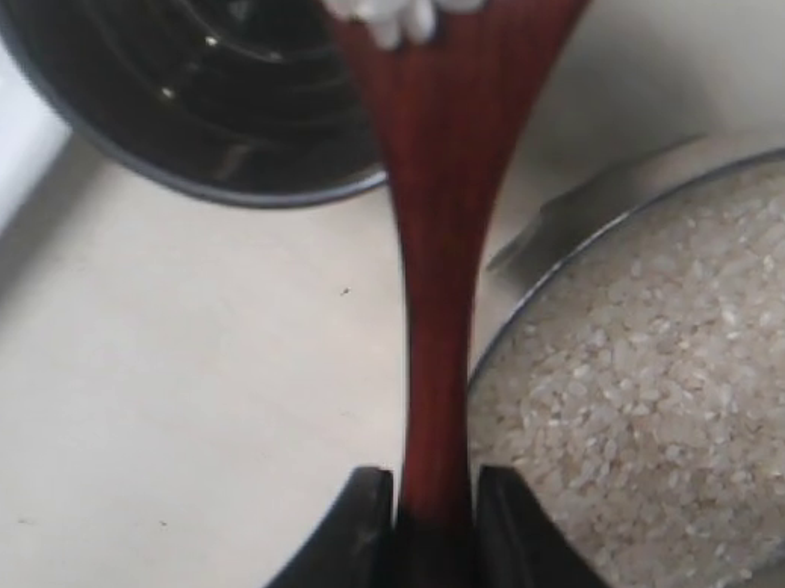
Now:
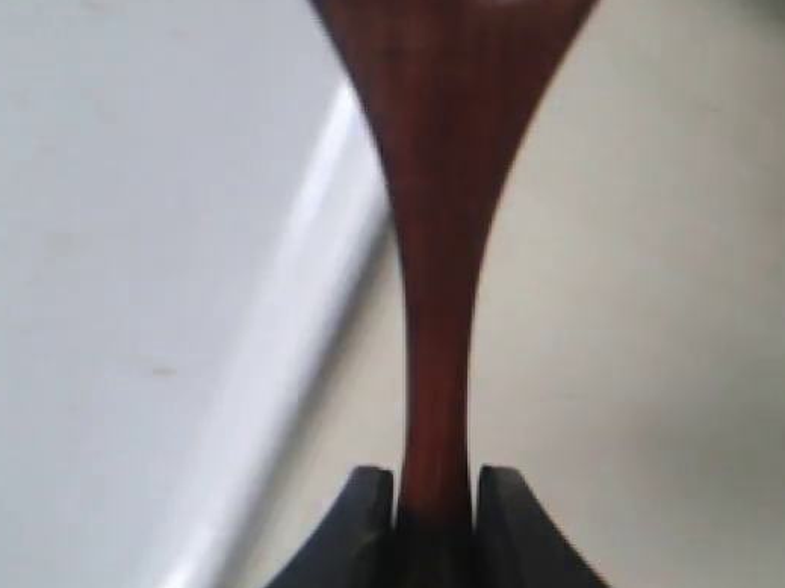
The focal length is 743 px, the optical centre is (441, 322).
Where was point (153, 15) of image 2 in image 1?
out of view
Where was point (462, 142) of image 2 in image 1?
moved
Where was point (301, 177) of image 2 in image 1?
out of view
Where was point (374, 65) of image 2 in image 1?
moved
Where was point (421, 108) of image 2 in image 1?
moved
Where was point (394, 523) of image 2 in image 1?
on the gripper
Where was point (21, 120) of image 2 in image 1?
out of view
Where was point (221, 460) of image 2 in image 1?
out of view
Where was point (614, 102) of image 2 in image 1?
[212, 235]
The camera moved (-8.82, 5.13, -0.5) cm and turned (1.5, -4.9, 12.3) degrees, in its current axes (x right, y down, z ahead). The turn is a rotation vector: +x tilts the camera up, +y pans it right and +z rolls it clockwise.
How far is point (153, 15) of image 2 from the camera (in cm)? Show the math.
Same point in image 1: out of view, so can't triangulate
Depth by eye: about 16.6 cm
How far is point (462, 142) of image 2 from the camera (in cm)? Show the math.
Same point in image 1: it moved, so can't triangulate
Depth by eye: about 7.9 cm
